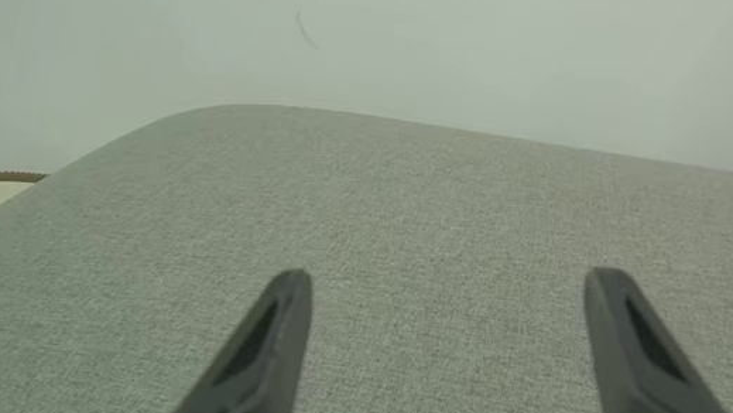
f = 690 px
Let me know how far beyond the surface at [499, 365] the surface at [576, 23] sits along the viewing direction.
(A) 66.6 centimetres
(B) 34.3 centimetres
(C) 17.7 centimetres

B

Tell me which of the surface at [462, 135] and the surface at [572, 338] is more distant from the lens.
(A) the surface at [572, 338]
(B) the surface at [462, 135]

B

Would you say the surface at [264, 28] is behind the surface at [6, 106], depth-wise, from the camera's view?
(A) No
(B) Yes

A

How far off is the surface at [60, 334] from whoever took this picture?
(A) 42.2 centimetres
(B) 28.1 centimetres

B

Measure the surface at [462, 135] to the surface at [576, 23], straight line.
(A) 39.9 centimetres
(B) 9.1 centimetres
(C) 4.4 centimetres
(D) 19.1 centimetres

D

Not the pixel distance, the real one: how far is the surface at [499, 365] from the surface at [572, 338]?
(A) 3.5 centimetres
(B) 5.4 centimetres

A

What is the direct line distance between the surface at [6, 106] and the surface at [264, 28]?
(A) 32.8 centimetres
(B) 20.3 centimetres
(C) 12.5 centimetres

A

